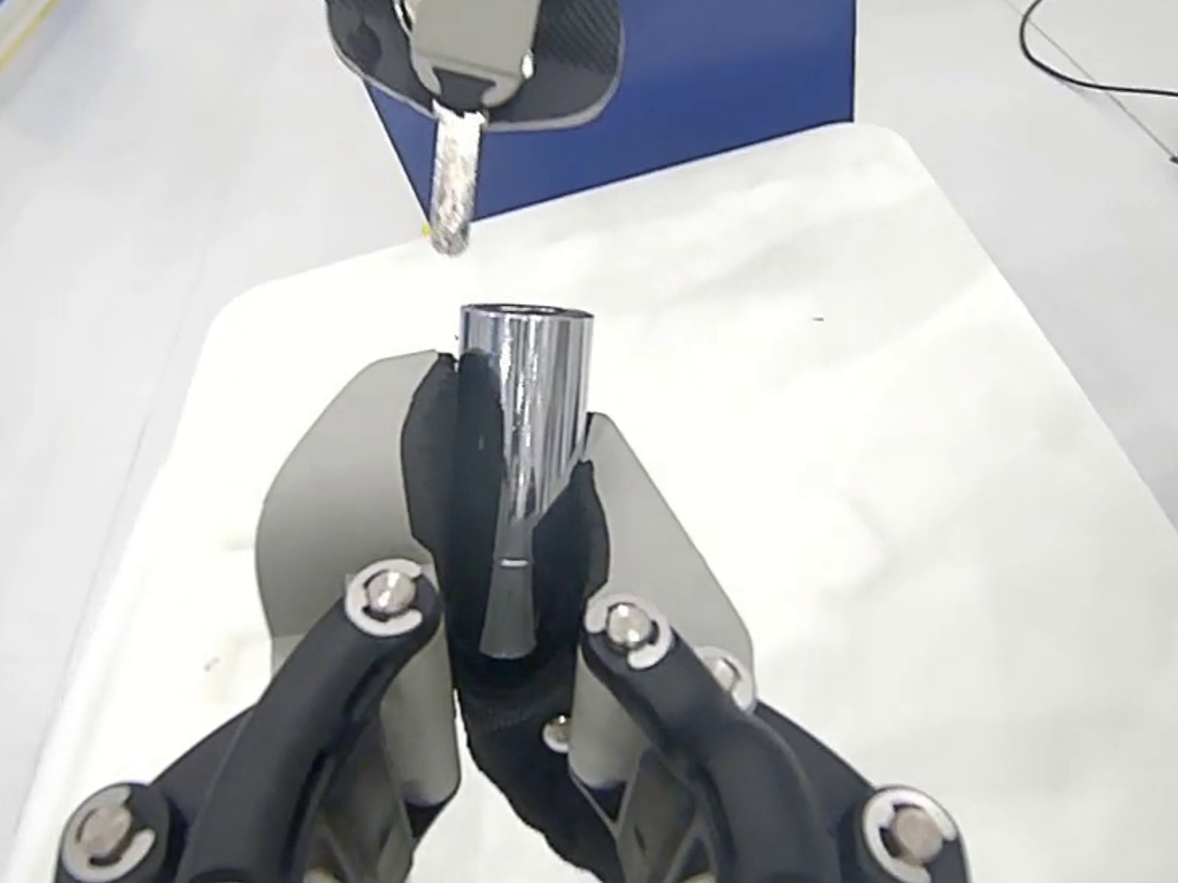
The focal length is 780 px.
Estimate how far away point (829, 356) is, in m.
0.476
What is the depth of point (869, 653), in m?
0.361
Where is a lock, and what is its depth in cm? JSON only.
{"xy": [524, 410], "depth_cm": 11.1}
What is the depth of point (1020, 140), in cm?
142.1
